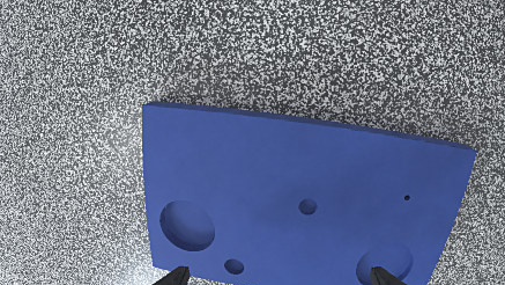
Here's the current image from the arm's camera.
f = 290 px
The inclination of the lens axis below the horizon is 73 degrees.
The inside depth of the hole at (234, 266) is 0.5 cm.
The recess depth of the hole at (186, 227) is 0.9 cm.
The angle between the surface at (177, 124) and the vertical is 90 degrees.
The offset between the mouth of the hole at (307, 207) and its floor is 0.3 cm.
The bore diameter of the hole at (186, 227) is 4.1 cm.
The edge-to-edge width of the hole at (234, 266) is 1.5 cm.
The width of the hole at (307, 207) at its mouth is 1.2 cm.
